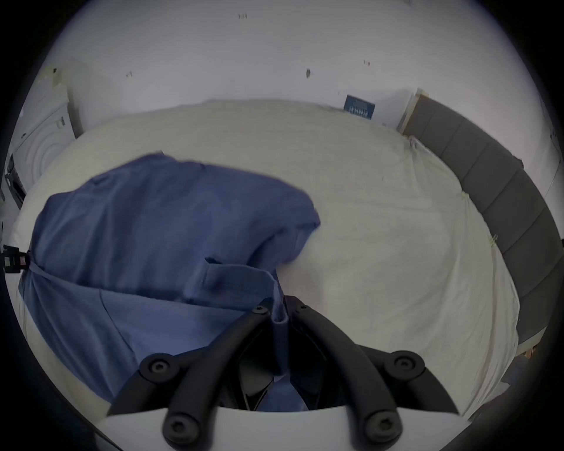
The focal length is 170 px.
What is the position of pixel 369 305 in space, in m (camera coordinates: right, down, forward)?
(0.091, 0.083, 0.146)

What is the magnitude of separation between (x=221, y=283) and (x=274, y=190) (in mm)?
119

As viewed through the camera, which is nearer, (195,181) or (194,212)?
(194,212)

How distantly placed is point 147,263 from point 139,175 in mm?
147

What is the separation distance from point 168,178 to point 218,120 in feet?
0.98

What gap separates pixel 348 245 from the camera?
18.7 centimetres

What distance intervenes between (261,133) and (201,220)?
0.893 ft

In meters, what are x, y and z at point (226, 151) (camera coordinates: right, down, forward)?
(-0.102, -0.135, 0.272)

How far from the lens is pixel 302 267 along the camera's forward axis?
0.533ft

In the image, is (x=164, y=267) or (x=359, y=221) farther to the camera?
(x=359, y=221)

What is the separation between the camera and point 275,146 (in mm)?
301

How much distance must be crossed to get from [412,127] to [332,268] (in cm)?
93.1

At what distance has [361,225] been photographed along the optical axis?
0.21 meters

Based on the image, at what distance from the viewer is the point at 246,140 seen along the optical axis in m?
0.31

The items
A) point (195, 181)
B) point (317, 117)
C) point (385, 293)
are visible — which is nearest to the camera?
point (385, 293)

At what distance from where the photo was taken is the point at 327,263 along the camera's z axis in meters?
0.17

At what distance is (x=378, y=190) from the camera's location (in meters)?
0.26

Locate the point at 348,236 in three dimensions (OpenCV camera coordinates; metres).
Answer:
(0.081, 0.013, 0.194)

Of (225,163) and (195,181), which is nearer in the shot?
(195,181)

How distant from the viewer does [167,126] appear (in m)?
0.35

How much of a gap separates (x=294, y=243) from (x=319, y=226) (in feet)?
0.16

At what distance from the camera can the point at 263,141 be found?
0.31 metres

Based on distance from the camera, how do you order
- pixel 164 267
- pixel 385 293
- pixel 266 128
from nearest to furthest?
pixel 164 267 < pixel 385 293 < pixel 266 128
